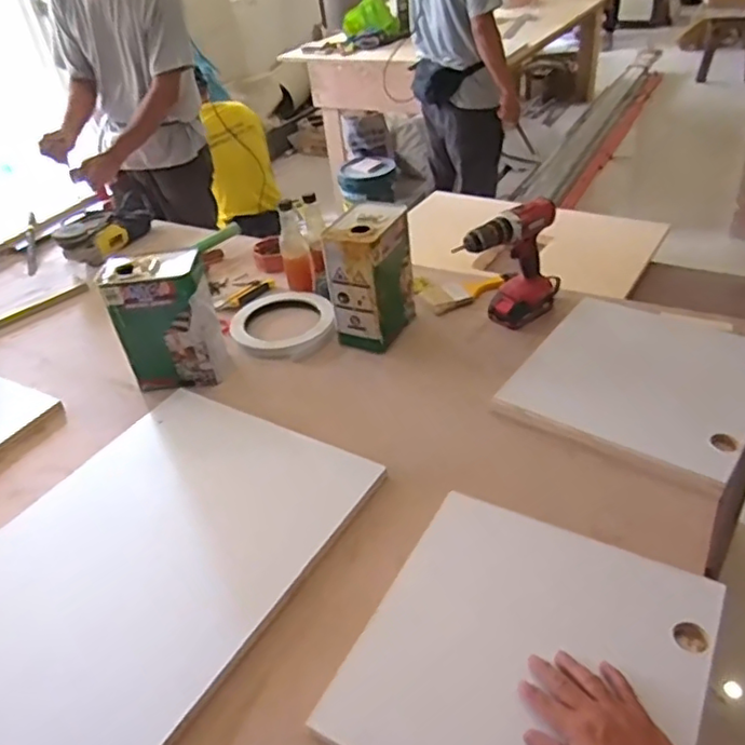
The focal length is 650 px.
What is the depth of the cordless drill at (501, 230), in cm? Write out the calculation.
Opposite edges: (454, 251), (551, 201)
True span ≈ 20.1 cm
Span in pixels = √((551 − 454)² + (251 − 201)²) = 109 px
Distance from the camera = focal length × true span / span in pixels = 650 × 20.1 / 109 = 119.9 cm
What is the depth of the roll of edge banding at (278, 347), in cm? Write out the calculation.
Opposite edges: (230, 323), (334, 328)
True span ≈ 20.7 cm
Span in pixels = √((334 − 230)² + (328 − 323)²) = 104 px
Distance from the camera = focal length × true span / span in pixels = 650 × 20.7 / 104 = 129.4 cm
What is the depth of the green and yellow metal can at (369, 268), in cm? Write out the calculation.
Opposite edges: (362, 203), (376, 353)
True span ≈ 28.1 cm
Span in pixels = √((376 − 362)² + (353 − 203)²) = 151 px
Distance from the camera = focal length × true span / span in pixels = 650 × 28.1 / 151 = 121.0 cm
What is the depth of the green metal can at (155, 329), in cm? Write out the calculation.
Opposite edges: (142, 255), (177, 387)
True span ≈ 24.2 cm
Span in pixels = √((177 − 142)² + (387 − 255)²) = 137 px
Distance from the camera = focal length × true span / span in pixels = 650 × 24.2 / 137 = 114.8 cm
